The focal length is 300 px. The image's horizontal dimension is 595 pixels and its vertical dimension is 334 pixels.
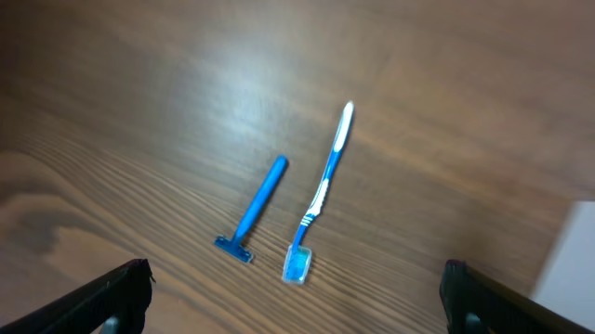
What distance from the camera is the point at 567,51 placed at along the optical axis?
28.9cm

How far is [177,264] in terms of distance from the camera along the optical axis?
0.32 metres

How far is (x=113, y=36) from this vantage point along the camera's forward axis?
34.4 cm

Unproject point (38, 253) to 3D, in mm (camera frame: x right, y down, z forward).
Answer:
(-296, 98, 340)

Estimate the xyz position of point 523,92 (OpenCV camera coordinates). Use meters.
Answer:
(0.220, -0.074, 0.291)

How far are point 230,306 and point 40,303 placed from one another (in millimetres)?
222

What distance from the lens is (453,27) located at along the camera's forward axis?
0.991ft

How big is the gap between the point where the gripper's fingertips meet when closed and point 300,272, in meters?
0.21

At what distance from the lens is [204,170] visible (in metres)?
0.32

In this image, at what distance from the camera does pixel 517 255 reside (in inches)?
11.18

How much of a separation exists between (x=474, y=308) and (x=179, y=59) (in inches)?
13.68

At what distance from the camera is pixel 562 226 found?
0.921ft

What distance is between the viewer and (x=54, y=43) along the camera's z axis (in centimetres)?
35.2

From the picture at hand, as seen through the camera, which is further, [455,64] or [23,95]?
[23,95]

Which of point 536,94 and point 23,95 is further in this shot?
point 23,95

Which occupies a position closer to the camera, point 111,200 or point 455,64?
point 455,64

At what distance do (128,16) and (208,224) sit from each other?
0.839 ft

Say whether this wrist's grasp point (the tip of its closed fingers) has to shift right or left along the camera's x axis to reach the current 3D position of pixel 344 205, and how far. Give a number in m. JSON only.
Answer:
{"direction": "right", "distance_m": 0.048}

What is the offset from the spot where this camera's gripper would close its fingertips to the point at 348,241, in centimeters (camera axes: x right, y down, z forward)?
(5.1, 4.0, 20.7)

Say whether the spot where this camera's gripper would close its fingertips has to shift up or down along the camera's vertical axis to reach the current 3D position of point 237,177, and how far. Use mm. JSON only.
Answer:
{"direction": "up", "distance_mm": 23}

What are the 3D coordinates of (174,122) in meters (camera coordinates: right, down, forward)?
(-0.135, -0.049, 0.329)

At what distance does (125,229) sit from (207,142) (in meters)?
0.13

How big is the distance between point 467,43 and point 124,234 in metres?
0.41

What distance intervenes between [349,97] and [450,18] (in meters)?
0.13

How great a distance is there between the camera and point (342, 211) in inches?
11.99
